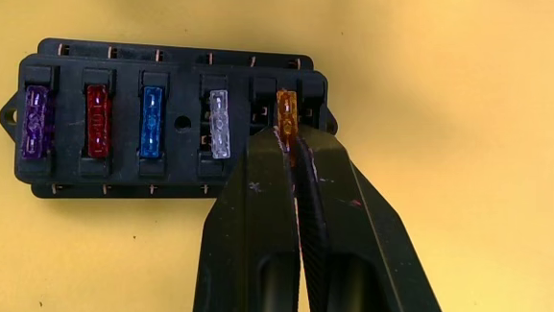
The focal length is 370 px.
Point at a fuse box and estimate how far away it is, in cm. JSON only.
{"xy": [104, 119], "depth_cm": 10.0}
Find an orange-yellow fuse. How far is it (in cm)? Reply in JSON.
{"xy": [287, 98], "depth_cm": 10.4}
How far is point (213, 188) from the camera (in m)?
0.114
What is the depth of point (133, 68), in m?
0.106
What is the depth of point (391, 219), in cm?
6.6
